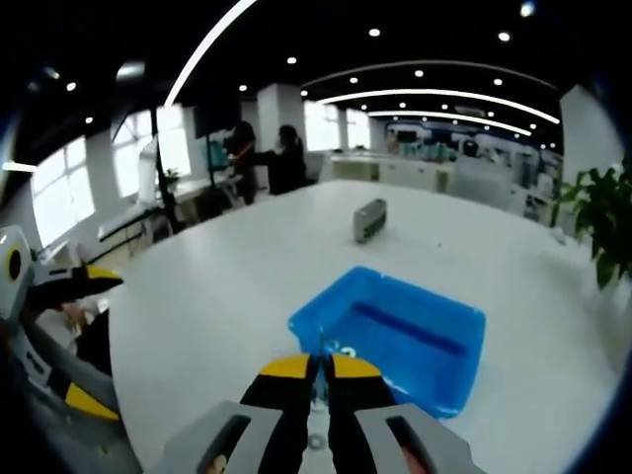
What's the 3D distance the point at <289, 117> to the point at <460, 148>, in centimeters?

381.5cm

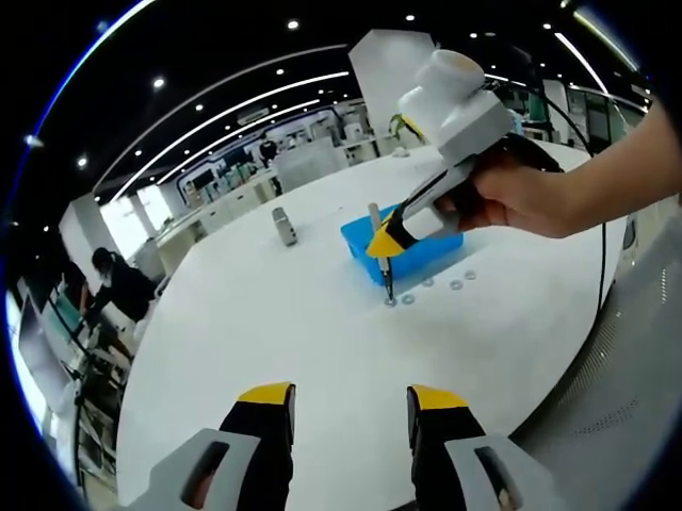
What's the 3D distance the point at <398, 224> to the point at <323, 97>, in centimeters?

528.4cm

